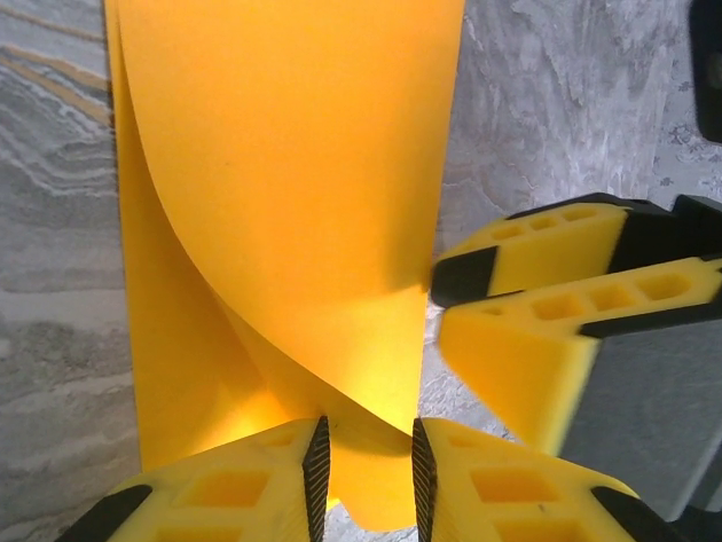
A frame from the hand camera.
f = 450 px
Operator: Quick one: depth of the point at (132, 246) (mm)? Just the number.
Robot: 75
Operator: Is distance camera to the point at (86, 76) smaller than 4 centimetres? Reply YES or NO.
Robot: NO
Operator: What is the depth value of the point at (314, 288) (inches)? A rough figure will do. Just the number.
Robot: 4
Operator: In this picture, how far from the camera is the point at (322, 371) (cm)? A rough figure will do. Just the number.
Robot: 12
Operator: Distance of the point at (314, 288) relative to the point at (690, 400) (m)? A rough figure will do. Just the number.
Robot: 0.08
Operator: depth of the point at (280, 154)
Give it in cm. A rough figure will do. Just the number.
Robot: 10
